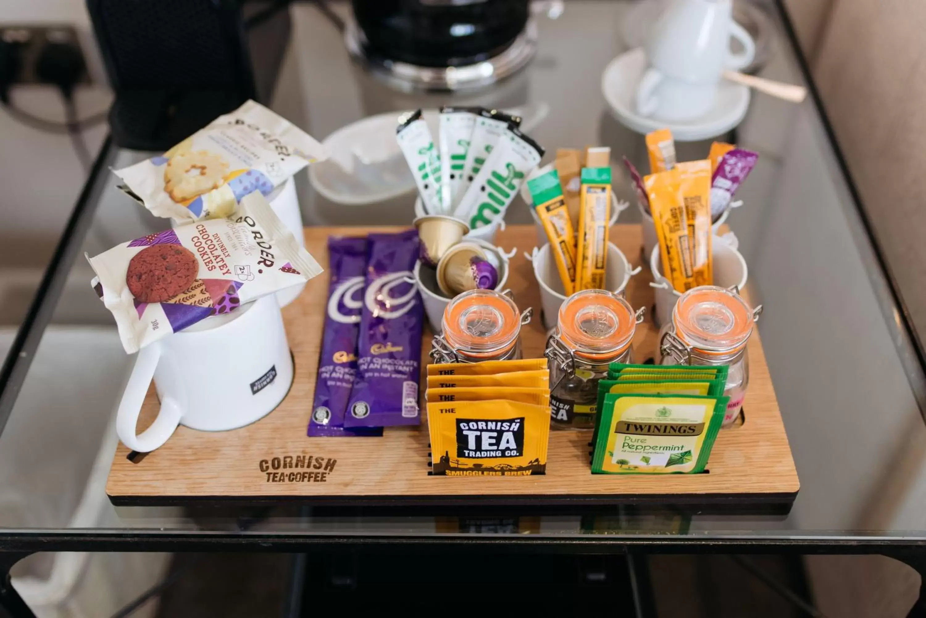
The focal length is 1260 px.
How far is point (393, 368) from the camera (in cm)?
75.0
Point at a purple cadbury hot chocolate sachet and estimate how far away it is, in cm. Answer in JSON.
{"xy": [340, 338], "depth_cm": 77.7}
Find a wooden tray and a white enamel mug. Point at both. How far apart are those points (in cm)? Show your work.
Wooden tray: pixel (407, 447), depth ≈ 72.1 cm
White enamel mug: pixel (210, 376), depth ≈ 69.1 cm
Offset across the image ≈ 11.5 cm
Depth offset = 72.1 - 69.1 = 3.0 cm
Total distance = √(offset across the image² + depth offset²) = √(11.5² + 3.0²) = 11.9 cm
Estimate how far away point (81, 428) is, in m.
0.80
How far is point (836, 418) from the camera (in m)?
0.77
